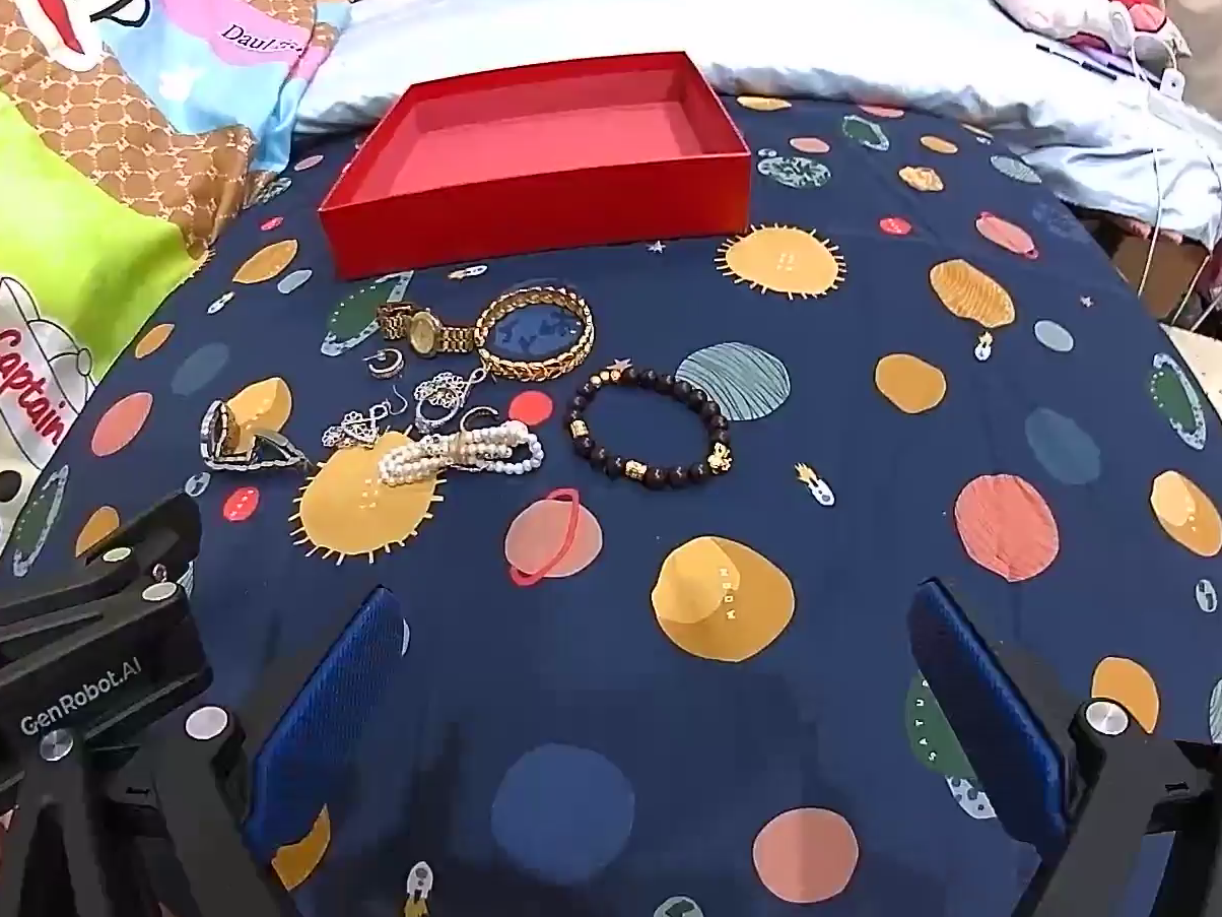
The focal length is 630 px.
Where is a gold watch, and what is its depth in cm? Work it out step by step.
Position in the image: (408, 324)
Edge pixels: (412, 349), (594, 326)
Span in the image = sqrt((594 - 412)**2 + (349 - 326)**2) = 183 px
True span ~ 8.9 cm
Distance from the camera = focal length * true span / span in the image = 630 * 8.9 / 183 = 30.6 cm
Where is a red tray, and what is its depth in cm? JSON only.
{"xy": [622, 122], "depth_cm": 47.0}
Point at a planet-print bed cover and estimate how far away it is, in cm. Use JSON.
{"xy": [656, 791], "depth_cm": 15.9}
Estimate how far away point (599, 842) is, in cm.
14.8
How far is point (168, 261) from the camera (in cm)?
36.4
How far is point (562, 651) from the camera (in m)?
0.190
